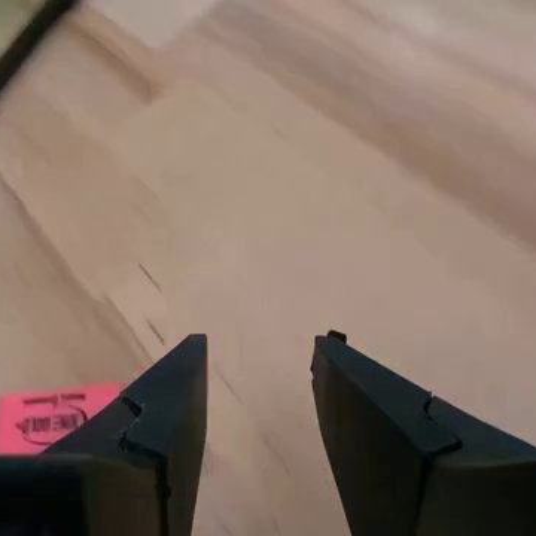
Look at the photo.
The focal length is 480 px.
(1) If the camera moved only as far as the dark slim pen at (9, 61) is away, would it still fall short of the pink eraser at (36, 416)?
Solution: no
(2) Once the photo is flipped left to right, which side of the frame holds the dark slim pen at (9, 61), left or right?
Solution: right
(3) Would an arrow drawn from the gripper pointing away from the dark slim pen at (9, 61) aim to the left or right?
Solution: right
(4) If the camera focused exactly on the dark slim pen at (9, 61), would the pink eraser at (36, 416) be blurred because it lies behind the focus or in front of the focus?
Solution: in front of the focus
